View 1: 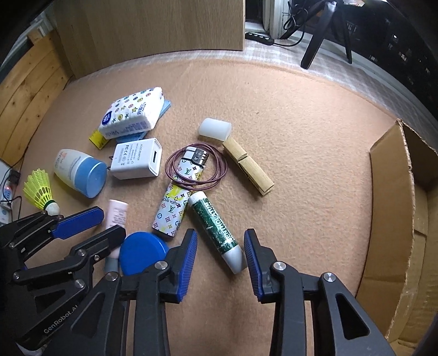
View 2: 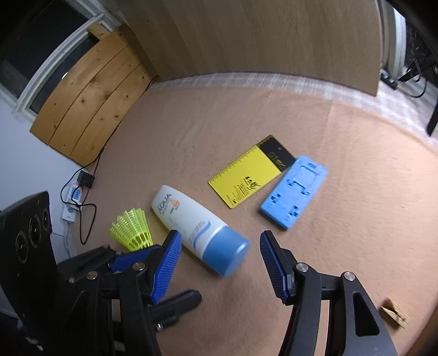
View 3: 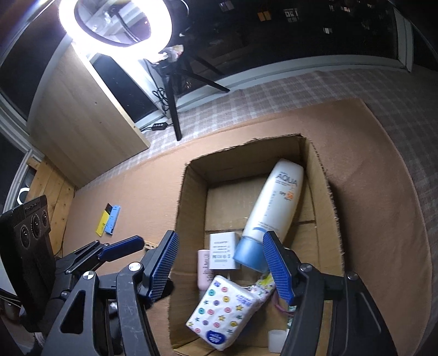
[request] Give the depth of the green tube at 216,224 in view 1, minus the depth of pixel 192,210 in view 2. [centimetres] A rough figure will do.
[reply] -5 cm
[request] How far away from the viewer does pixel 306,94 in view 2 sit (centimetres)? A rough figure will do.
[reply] ~20 cm
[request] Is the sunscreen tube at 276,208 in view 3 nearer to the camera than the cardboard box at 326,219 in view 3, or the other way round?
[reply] The cardboard box
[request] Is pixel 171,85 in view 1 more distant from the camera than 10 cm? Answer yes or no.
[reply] Yes
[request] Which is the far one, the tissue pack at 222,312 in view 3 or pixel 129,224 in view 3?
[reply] Pixel 129,224 in view 3
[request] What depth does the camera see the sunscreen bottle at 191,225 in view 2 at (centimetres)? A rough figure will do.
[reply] ~17 cm
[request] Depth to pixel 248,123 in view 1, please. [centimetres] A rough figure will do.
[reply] ~17 cm
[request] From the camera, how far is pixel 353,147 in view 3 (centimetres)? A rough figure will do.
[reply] ~20 cm
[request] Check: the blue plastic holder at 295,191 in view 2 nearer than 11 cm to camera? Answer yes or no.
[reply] No
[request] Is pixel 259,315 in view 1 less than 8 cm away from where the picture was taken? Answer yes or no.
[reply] No
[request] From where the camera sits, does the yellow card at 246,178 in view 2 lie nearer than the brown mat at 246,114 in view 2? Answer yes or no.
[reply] Yes
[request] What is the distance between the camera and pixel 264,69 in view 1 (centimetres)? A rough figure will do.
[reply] ~20 cm
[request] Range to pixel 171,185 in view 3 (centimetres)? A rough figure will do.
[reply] ~33 cm
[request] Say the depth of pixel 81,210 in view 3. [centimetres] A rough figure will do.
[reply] ~53 cm
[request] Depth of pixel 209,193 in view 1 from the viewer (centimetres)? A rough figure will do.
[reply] ~15 cm
